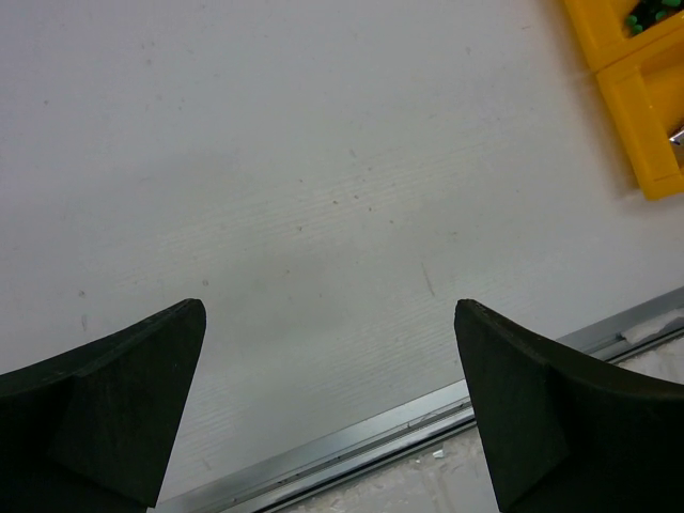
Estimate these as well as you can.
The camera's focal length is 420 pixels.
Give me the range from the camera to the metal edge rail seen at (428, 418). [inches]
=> 13.3 in.
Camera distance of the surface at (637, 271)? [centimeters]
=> 37.3 cm.
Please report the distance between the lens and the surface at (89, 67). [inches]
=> 12.8 in.
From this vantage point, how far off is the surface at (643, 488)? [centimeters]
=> 6.1 cm.
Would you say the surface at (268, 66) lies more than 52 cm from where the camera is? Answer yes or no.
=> No.
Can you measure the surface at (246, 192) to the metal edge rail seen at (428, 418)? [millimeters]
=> 234 mm.
